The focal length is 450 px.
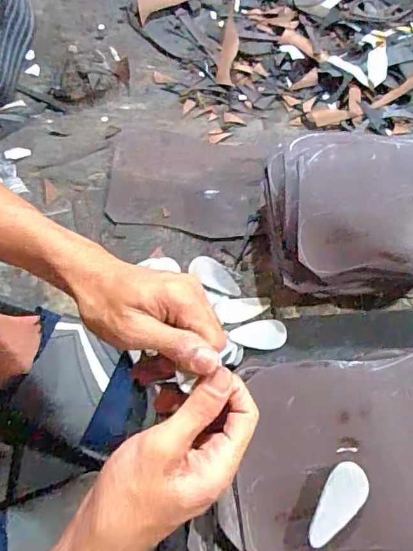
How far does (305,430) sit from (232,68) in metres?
0.567

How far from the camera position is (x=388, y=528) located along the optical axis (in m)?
0.464

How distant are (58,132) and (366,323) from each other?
52.5 centimetres

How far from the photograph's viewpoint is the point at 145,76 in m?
0.755

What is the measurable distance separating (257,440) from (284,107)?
0.493 meters

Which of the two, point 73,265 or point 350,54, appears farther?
point 350,54

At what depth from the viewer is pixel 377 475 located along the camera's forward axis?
18.67 inches

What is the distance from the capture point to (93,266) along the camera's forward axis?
360mm

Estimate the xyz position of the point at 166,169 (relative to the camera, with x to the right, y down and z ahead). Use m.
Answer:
(-0.056, -0.154, 0.638)

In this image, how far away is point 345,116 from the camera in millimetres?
674

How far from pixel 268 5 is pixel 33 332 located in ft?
2.173

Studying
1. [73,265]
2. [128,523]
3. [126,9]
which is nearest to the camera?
[128,523]

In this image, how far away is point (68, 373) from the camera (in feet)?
1.673

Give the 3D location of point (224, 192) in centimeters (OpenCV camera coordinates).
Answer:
(2.6, -11.8, 62.1)

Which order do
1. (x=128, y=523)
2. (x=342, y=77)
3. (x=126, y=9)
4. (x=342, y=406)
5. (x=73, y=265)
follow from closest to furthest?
(x=128, y=523), (x=73, y=265), (x=342, y=406), (x=342, y=77), (x=126, y=9)

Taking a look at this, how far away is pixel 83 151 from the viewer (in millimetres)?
671

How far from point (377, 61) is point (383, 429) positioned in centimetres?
56.3

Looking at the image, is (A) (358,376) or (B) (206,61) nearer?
(A) (358,376)

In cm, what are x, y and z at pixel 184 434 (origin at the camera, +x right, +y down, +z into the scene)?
(-1.1, 9.6, 32.0)

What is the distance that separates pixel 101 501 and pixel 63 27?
0.780 m

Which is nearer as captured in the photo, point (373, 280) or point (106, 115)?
point (373, 280)

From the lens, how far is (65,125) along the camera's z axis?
706mm

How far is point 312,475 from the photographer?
480mm
